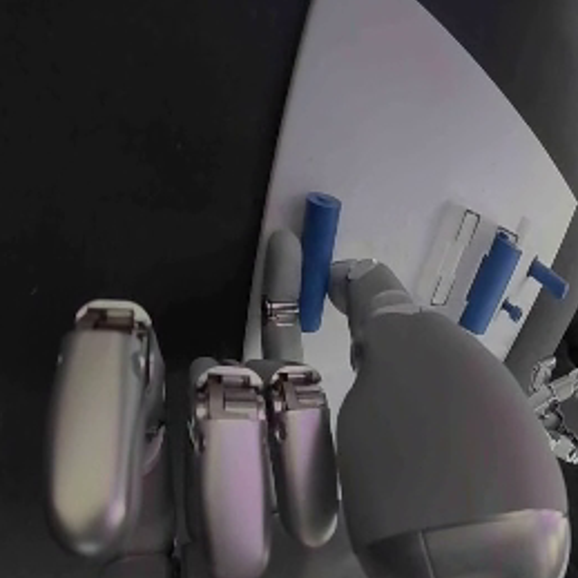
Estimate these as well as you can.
* **point (164, 217) → the blue peg at (318, 262) length:** 6.2 cm
* **lens-to-blue peg at (318, 262) distance:** 12.3 cm
* **point (382, 34) depth estimate:** 10.6 cm
* **greater camera distance (point (226, 295), point (177, 63)):** point (226, 295)
* **distance camera to point (226, 27):** 9.0 cm
